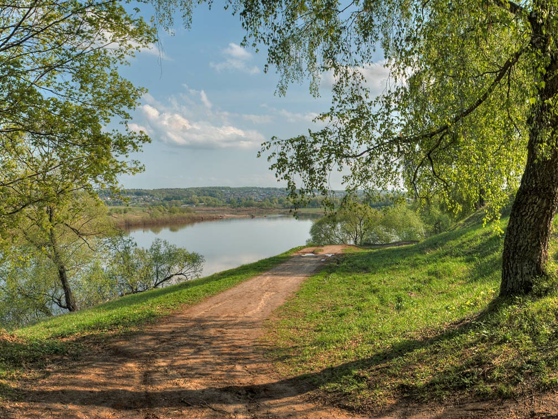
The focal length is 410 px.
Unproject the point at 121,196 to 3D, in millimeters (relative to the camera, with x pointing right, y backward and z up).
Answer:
(-3702, -9400, 294)

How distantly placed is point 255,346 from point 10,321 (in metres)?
21.7

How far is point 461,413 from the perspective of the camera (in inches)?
181

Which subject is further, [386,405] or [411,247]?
[411,247]

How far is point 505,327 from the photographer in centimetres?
596

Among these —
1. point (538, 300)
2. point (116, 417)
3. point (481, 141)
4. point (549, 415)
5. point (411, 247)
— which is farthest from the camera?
point (411, 247)

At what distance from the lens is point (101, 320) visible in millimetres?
10090

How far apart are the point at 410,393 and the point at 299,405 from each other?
4.62ft

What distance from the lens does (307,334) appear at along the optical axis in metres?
8.81

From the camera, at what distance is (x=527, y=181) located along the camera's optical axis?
22.1 ft

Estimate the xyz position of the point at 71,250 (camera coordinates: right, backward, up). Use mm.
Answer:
(-11432, -21724, -2225)

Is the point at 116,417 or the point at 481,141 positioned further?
the point at 481,141

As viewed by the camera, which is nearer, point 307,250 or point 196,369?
point 196,369

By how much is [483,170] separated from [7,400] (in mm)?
8505

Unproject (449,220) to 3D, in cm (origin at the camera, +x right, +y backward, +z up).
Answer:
(1623, -4120, -110)

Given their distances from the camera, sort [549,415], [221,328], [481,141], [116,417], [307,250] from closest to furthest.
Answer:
[549,415] → [116,417] → [481,141] → [221,328] → [307,250]

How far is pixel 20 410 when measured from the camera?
4951 mm

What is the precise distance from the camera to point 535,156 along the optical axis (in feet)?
20.7

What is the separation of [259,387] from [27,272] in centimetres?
2149

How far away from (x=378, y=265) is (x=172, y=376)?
11.9m

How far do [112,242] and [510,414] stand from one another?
2509cm

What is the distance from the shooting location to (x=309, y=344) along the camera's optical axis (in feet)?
26.5

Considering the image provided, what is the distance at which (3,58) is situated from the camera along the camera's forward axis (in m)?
8.71
